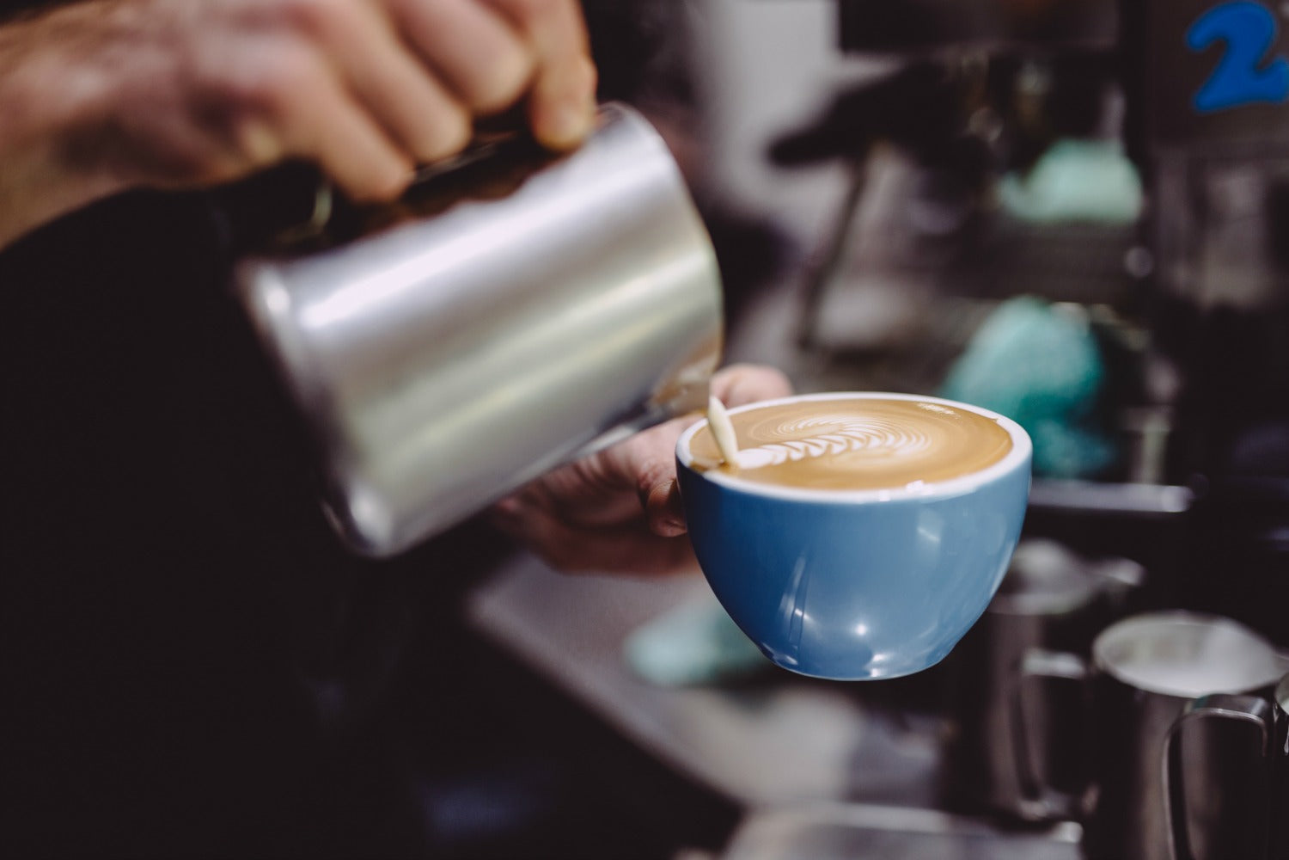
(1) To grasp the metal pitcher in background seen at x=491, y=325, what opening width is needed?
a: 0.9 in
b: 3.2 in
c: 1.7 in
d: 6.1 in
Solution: b
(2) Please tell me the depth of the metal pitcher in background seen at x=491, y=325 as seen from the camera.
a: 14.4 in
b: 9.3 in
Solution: a
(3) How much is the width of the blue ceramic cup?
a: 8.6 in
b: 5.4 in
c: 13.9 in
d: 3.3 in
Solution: d
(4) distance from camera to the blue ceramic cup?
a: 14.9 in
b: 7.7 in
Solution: a
